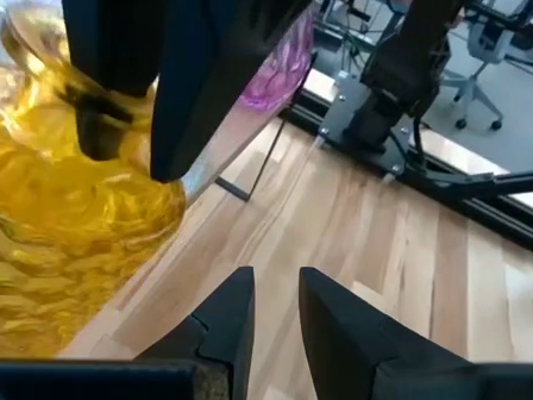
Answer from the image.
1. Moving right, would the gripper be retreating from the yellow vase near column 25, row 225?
Yes
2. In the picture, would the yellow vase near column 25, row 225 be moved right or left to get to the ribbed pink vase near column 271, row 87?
right
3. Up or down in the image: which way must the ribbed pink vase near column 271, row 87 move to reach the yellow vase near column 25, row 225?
down
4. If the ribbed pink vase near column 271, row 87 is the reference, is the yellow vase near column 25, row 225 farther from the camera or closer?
closer
